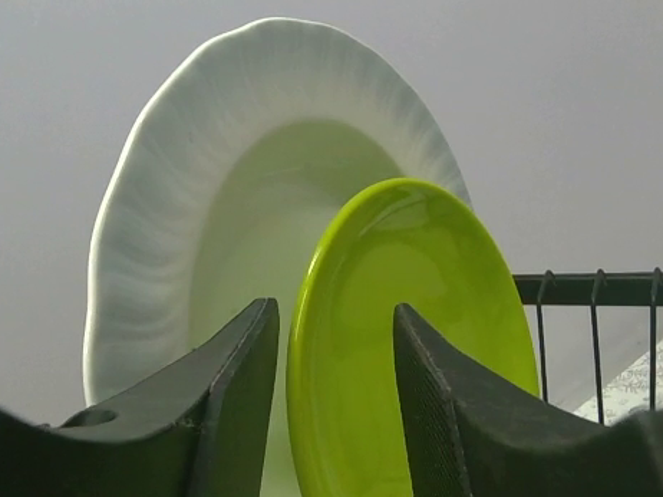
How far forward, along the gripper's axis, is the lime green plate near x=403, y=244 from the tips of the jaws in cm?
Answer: Close to 4.7 cm.
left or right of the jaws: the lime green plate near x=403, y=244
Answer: Going by the photo, right.
